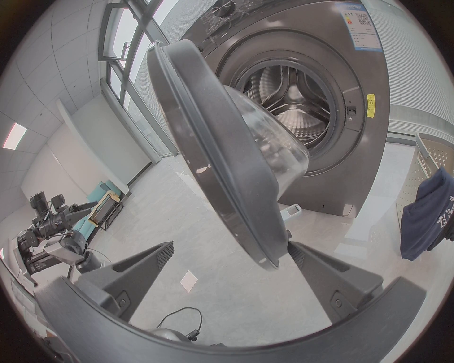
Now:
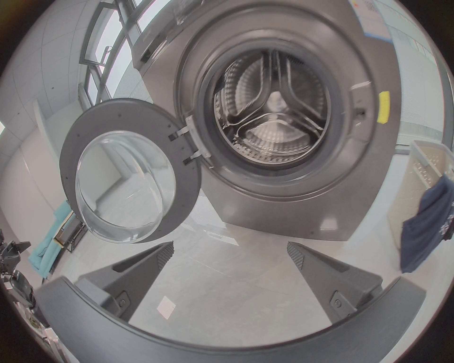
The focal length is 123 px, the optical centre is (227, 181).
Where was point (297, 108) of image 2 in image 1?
[314, 100]
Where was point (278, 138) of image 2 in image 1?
[298, 124]
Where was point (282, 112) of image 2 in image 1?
[300, 102]
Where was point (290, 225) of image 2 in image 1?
[305, 199]
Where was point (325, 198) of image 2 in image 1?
[331, 175]
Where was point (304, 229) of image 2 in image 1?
[316, 203]
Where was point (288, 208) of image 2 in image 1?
[303, 182]
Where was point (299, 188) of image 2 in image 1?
[310, 166]
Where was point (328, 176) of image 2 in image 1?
[331, 156]
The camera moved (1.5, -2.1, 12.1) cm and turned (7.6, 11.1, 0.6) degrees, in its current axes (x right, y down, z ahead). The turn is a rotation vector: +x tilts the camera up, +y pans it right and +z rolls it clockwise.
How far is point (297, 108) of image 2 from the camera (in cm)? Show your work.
In image 1: (314, 100)
Lens distortion: too large to triangulate
Depth by eye ~ 38.9 cm
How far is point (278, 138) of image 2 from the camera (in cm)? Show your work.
In image 1: (298, 124)
Lens distortion: too large to triangulate
Depth by eye ~ 50.7 cm
